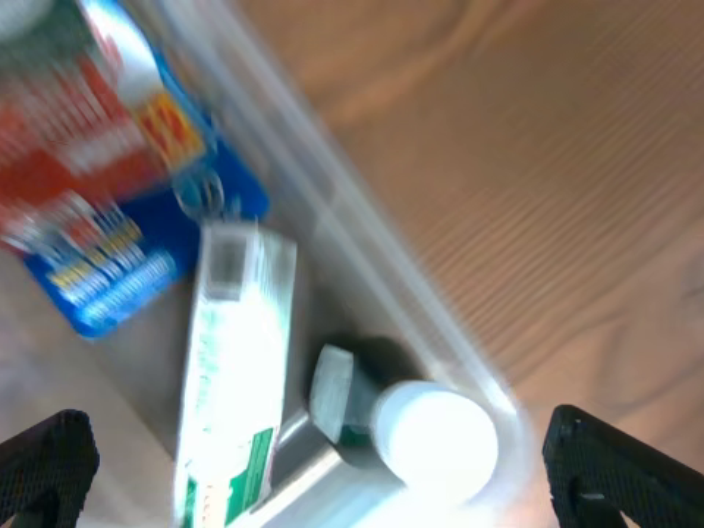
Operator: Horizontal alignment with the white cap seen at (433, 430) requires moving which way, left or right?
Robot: right
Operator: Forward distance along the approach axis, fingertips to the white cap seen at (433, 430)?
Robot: 1.1 in
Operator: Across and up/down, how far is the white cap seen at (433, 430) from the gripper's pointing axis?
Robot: right: 1.4 in and down: 1.1 in
